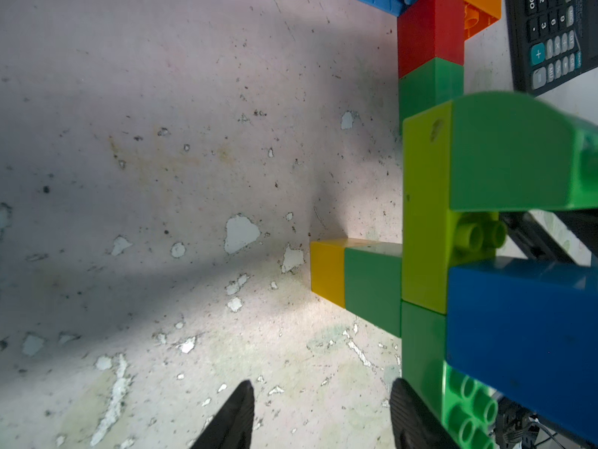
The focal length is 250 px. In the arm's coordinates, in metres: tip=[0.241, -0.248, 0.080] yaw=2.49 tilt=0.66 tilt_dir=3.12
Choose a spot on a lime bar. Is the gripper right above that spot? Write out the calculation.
Lime bar: at (424, 217)
Spot straight below the gripper: (264, 321)
Gap right in the image ≈ 0.031 m
Gap up in the image ≈ 0.059 m
Image right, in the arm's axes = (cos(yaw), sin(yaw)) = (cos(2.49), sin(2.49)) = (-0.795, 0.606)
Image up, in the arm's axes = (-sin(yaw), cos(yaw)) = (-0.606, -0.795)
Move = gap right × image right + gap up × image up = 0.031 × (-0.795, 0.606) + 0.059 × (-0.606, -0.795) = (-0.060, -0.028) m
Target = tip + move = (0.241, -0.248) + (-0.060, -0.028) = (0.181, -0.276) m
Distance to move = √((-0.060)² + (-0.028)²) = 0.066 m
Lined up (within 0.02 m)? 0.066 ≥ 0.02, so no
